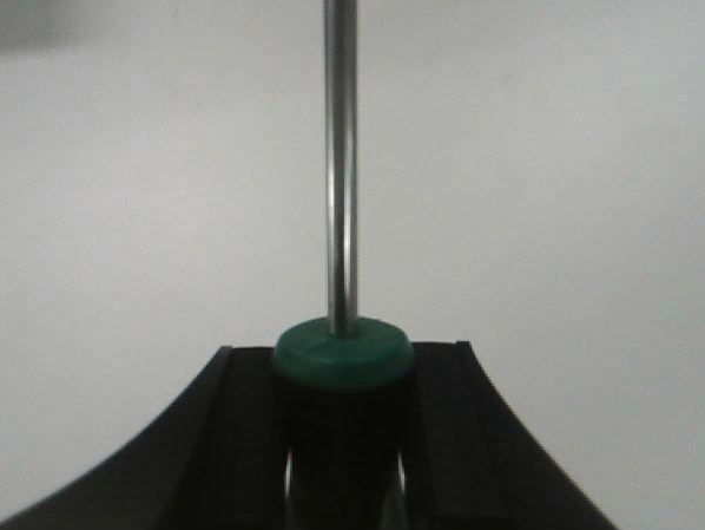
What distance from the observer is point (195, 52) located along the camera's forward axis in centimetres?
38.1

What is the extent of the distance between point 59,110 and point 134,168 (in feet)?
0.225

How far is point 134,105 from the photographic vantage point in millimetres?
374

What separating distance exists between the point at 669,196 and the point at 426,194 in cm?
14.1

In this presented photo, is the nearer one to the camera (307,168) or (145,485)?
(145,485)

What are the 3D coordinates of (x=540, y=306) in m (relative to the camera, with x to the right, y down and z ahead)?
(0.106, 0.023, 0.332)

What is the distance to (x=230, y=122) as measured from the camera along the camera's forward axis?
36.8cm

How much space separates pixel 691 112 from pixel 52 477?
0.426 metres

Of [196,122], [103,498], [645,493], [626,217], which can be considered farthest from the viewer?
[196,122]

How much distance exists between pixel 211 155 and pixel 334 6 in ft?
0.912

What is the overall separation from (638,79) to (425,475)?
0.364m

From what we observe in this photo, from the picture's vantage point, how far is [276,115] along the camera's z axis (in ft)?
1.210

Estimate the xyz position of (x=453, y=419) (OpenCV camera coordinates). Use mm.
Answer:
(15, 22, 86)

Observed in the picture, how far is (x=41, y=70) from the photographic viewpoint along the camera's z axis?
1.257 ft

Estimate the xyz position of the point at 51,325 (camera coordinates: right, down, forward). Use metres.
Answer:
(-0.174, 0.035, 0.339)

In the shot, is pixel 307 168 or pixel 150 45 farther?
pixel 150 45

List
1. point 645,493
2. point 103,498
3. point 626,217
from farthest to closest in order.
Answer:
point 626,217
point 645,493
point 103,498

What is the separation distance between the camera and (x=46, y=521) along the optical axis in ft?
0.211

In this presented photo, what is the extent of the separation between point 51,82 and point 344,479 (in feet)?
1.236

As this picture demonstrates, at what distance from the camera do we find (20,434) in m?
0.324

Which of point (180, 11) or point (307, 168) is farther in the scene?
point (180, 11)

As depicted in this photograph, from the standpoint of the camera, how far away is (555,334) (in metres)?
0.327

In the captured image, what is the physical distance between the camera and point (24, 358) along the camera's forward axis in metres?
0.335
